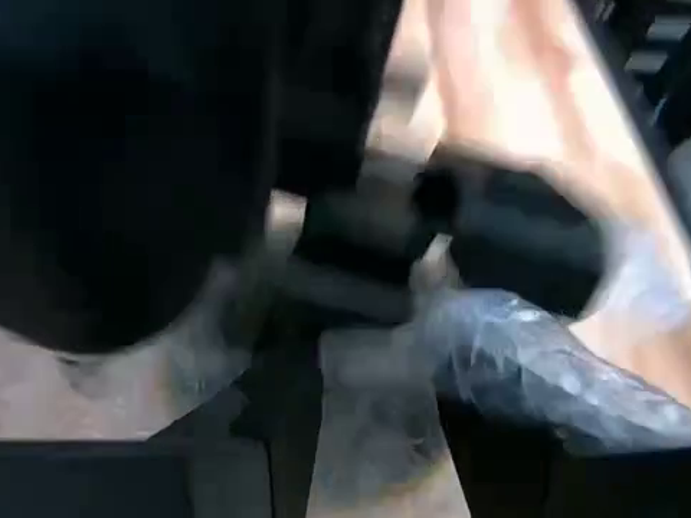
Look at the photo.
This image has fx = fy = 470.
> Out of the spot at pixel (648, 32) and the spot at pixel (490, 232), which one is the farther away? Format: JSON
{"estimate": "spot at pixel (648, 32)"}
> Estimate how far from the lens the spot at pixel (321, 386) is. Report lengths in inches. Format: JSON
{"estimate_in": 4}
> Tell me how far into the scene the spot at pixel (482, 206) sits, measured from the camera. Report lengths in inches. Format: JSON
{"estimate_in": 4}
> Estimate how far from the lens the spot at pixel (366, 363) is. Report lengths in inches. Format: JSON
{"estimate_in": 4}
